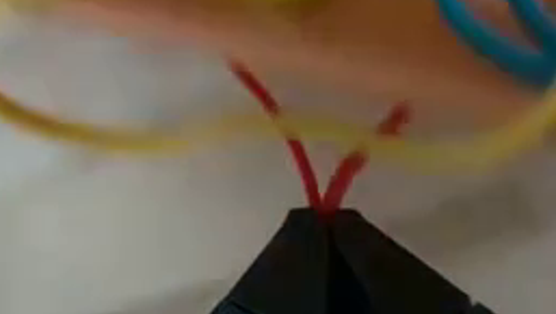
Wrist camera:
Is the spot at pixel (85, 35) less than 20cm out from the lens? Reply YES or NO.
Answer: YES
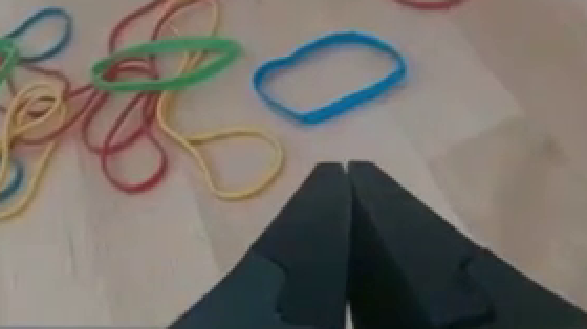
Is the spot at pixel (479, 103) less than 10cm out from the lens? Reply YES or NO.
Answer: NO
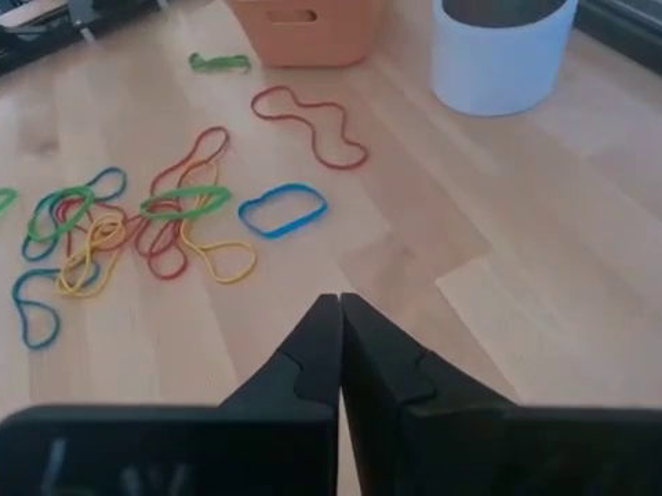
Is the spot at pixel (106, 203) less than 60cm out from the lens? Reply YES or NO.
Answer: YES
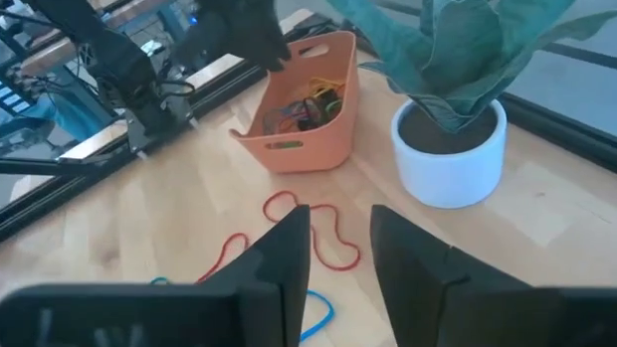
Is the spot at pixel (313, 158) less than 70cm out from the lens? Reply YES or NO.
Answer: YES
